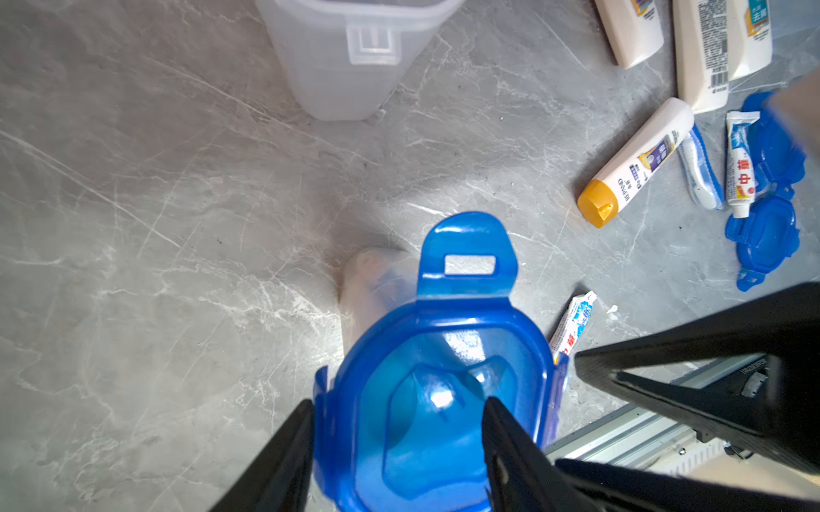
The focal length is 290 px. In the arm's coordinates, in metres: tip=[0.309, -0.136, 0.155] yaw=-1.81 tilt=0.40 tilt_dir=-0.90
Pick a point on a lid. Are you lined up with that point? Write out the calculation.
Lid: pixel (443, 336)
Going straight down, the gripper lands at: (401, 413)
Gap right in the image: about 0.013 m
Gap up in the image: about 0.027 m
Image right, in the arm's axes = (cos(yaw), sin(yaw)) = (cos(-1.81), sin(-1.81)) = (-0.237, -0.972)
Image up, in the arm's axes = (-sin(yaw), cos(yaw)) = (0.972, -0.237)
Move = gap right * image right + gap up * image up = 0.013 * (-0.237, -0.972) + 0.027 * (0.972, -0.237) = (0.023, -0.019) m
Goal = tip + move = (0.309, -0.136) + (0.023, -0.019) = (0.332, -0.155) m
Distance to move = sqrt(0.023^2 + (-0.019)^2) = 0.030 m
Lined up (within 0.02 m)? 0.030 >= 0.02, so no
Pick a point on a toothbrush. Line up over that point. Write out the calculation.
Toothbrush: pixel (700, 176)
Going straight down, the gripper lands at: (401, 413)
Gap right in the image: about 0.347 m
Gap up in the image: about 0.089 m
Image right, in the arm's axes = (cos(yaw), sin(yaw)) = (cos(-1.81), sin(-1.81)) = (-0.237, -0.972)
Image up, in the arm's axes = (-sin(yaw), cos(yaw)) = (0.972, -0.237)
Move = gap right * image right + gap up * image up = 0.347 * (-0.237, -0.972) + 0.089 * (0.972, -0.237) = (0.004, -0.358) m
Goal = tip + move = (0.309, -0.136) + (0.004, -0.358) = (0.313, -0.494) m
Distance to move = sqrt(0.004^2 + (-0.358)^2) = 0.358 m
Lined up before moving (within 0.02 m)? 0.358 >= 0.02, so no
